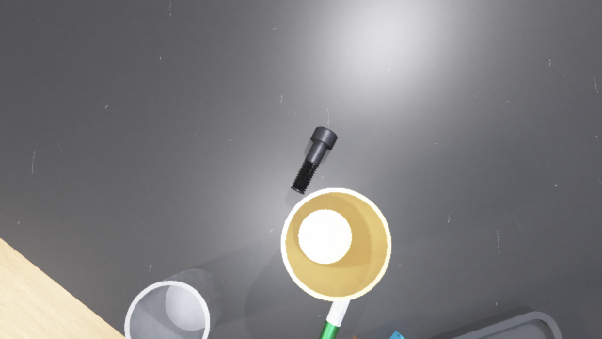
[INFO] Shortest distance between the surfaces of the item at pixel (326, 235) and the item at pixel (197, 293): 2.8 inches
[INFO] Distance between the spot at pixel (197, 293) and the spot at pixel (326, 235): 5.3 inches
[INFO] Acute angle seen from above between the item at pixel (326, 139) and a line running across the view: 63°
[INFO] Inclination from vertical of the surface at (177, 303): 90°
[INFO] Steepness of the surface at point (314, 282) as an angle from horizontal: 81°
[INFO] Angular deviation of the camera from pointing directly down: 8°
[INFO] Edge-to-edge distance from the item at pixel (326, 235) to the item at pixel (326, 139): 0.6 inches
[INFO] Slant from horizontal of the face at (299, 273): 80°
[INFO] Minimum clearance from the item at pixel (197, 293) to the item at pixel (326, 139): 4.5 inches
